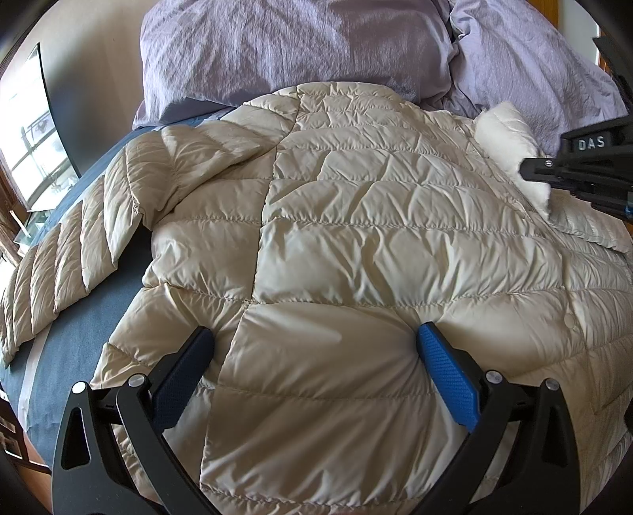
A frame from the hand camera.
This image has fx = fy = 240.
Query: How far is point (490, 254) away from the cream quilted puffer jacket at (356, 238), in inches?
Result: about 3.0 inches
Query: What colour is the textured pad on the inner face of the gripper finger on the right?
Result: The textured pad on the right gripper finger is blue.
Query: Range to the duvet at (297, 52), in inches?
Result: about 9.9 inches
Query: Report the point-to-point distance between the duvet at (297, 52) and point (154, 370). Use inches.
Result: about 14.8 inches
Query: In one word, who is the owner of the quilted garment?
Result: Unknown
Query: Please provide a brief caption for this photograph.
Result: Gripper above a quilted jacket
